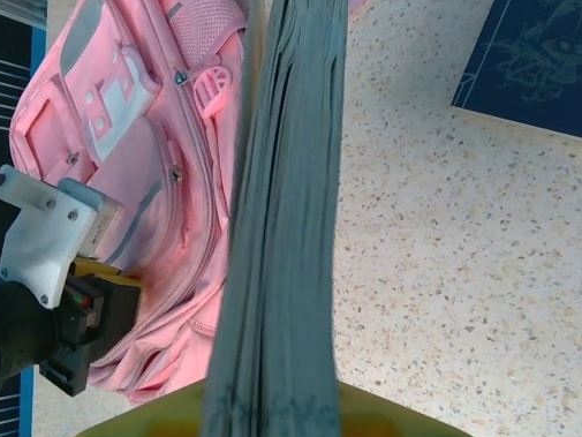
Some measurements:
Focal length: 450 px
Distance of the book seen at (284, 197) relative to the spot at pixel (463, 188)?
8.9 inches.
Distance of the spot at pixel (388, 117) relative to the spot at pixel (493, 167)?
3.0 inches.
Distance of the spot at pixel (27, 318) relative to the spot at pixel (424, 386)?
9.7 inches.
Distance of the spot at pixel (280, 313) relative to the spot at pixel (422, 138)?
9.8 inches.
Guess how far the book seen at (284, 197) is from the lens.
2.8 inches.
